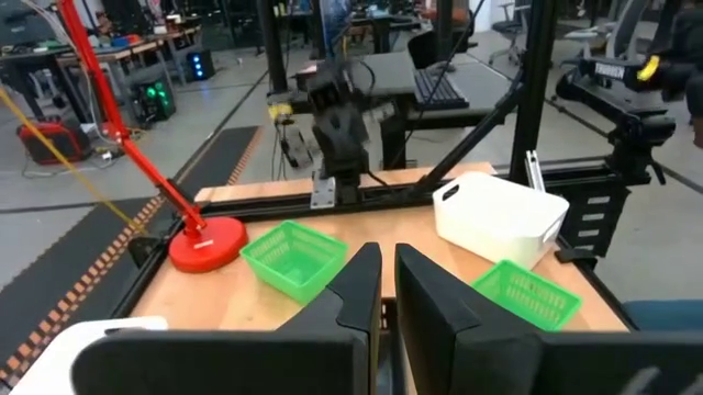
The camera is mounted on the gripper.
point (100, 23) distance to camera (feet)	13
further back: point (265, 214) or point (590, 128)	point (590, 128)
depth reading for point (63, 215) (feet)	8
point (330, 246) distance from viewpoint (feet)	2
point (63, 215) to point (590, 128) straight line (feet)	14
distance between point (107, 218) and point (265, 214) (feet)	7
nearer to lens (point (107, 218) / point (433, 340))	point (433, 340)
